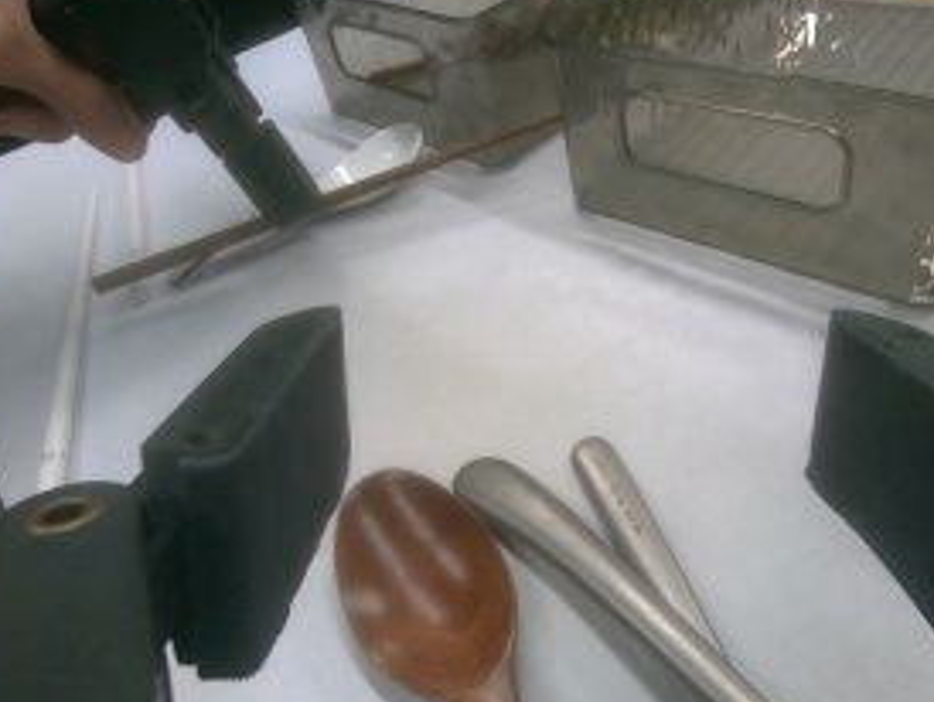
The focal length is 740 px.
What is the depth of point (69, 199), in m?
0.42
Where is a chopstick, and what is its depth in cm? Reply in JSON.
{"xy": [359, 189], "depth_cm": 33.9}
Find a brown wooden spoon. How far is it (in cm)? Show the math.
Position in the image: (424, 587)
Edges: (339, 593), (513, 587)
Apparent size = √((513 - 339)² + (593 - 587)²) = 174 px
Real size ≈ 4.3 cm
Depth = focal length × real size / apparent size = 740 × 4.3 / 174 = 18.3 cm
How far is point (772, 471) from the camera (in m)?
0.21
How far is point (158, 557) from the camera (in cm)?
6.5
